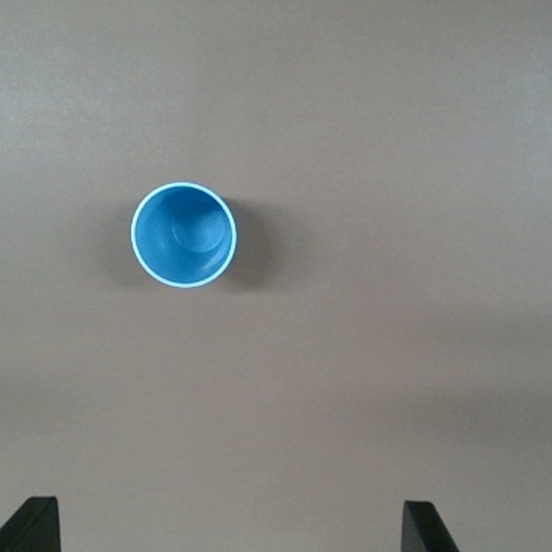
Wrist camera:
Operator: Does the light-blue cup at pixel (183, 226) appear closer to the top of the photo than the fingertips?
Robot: Yes
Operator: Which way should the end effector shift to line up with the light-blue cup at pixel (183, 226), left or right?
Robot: Left
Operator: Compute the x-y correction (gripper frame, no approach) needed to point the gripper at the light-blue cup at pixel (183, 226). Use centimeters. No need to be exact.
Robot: Left: 7 cm, then up: 8 cm
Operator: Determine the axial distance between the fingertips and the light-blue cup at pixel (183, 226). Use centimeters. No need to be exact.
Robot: Approx. 37 cm
